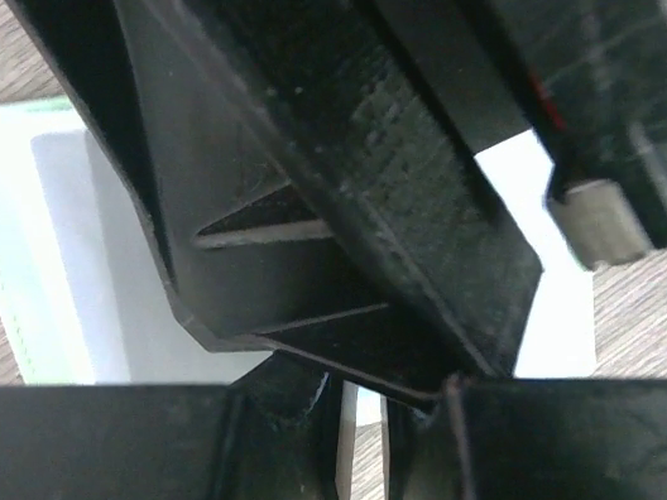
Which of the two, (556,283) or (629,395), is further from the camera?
(556,283)

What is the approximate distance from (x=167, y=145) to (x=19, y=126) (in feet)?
0.270

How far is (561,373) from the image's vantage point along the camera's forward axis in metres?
0.166

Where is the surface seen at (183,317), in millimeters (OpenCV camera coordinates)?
(-28, 13, 106)

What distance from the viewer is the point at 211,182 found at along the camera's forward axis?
8.0 centimetres

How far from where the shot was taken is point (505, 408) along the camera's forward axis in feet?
0.107

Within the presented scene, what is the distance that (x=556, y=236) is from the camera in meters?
0.156

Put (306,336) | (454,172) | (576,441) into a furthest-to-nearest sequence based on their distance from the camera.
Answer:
(306,336)
(454,172)
(576,441)

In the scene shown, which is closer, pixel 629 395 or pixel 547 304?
pixel 629 395

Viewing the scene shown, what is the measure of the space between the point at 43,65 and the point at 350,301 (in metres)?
0.109

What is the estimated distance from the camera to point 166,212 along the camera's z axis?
0.292 feet

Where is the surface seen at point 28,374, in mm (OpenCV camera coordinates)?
(-82, 34, 154)

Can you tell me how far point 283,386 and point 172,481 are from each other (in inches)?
2.09

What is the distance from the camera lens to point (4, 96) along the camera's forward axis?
5.48 inches

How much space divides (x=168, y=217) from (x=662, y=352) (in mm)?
158

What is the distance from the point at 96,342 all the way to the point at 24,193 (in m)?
0.043

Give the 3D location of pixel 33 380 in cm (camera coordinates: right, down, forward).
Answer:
(-8.1, 3.5, 15.4)

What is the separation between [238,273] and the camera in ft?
0.290

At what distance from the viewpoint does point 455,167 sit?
0.060 metres

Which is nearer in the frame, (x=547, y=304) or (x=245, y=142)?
(x=245, y=142)

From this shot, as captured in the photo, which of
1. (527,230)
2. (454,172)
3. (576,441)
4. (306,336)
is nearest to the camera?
(576,441)

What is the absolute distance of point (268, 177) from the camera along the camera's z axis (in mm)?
74
